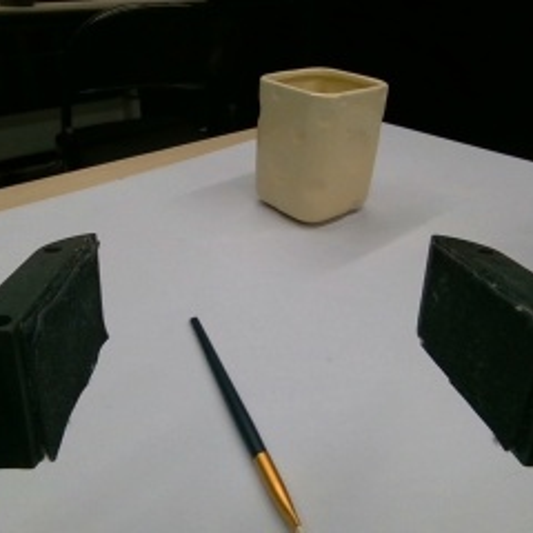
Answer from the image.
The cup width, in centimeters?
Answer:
10.1 cm.
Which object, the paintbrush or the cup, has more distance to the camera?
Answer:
The cup.
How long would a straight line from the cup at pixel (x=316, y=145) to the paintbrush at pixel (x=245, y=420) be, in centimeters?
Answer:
22.2 cm.
